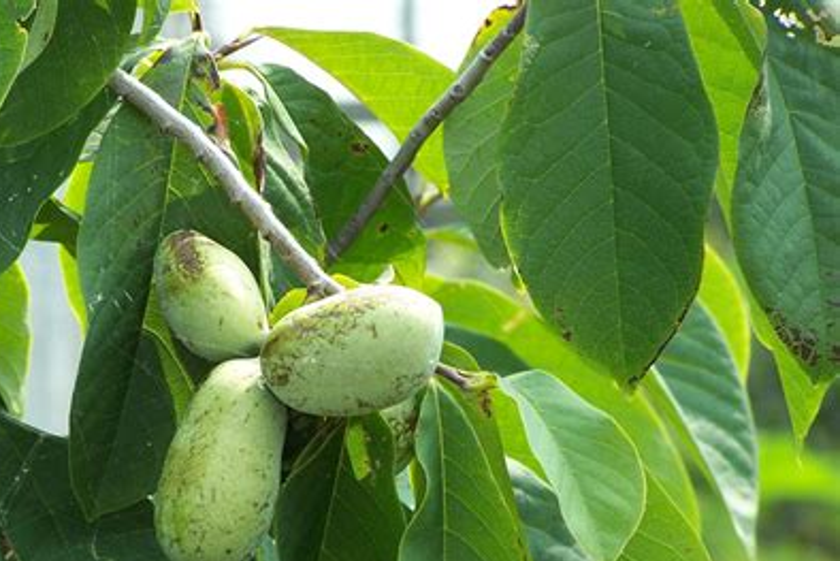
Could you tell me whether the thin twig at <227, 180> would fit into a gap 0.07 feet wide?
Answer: yes
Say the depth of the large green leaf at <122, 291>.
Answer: 4.2 feet
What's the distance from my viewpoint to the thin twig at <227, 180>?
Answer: 4.2 feet
